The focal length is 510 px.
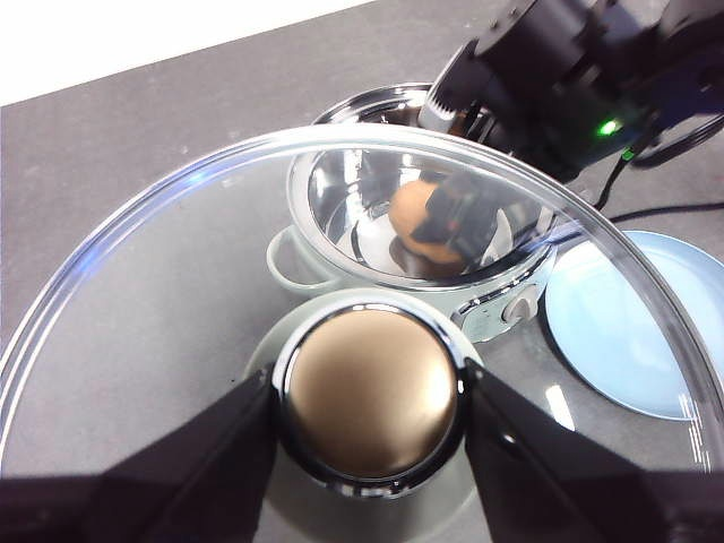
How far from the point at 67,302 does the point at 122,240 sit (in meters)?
0.024

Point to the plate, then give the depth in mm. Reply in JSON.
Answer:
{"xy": [645, 328], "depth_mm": 498}

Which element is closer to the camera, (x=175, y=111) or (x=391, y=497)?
(x=391, y=497)

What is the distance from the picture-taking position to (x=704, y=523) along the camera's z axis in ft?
0.171

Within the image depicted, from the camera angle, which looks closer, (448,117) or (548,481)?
(548,481)

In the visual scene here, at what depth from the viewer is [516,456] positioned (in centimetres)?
9.0

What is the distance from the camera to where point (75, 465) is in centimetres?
45.3

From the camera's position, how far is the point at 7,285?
566mm

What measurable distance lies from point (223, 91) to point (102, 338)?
392 mm

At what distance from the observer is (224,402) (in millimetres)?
105

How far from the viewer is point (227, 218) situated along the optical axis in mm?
605

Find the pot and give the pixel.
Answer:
[341,216]

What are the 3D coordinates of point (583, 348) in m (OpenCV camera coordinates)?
(0.201, 0.073, 0.488)

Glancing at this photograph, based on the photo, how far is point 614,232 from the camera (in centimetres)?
16.5

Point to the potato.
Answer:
[417, 216]

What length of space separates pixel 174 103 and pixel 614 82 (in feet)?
2.019

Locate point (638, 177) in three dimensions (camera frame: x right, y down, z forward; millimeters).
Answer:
(317, -113, 611)

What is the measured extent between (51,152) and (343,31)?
1.461 feet

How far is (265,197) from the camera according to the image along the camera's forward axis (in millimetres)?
621

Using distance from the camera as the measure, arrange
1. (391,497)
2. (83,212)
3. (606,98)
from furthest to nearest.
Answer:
(83,212) > (606,98) > (391,497)

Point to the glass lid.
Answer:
[148,341]
